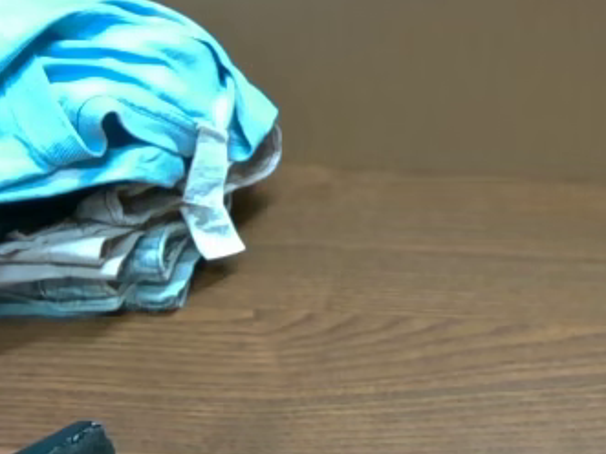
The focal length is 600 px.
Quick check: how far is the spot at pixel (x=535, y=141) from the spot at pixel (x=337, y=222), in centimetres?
22.8cm.
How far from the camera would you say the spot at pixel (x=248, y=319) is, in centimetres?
40.2cm.
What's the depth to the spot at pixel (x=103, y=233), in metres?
0.361m.
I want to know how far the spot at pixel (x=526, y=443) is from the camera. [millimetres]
298mm.
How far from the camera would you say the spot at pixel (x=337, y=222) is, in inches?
20.5in.
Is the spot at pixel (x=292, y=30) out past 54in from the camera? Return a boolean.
False
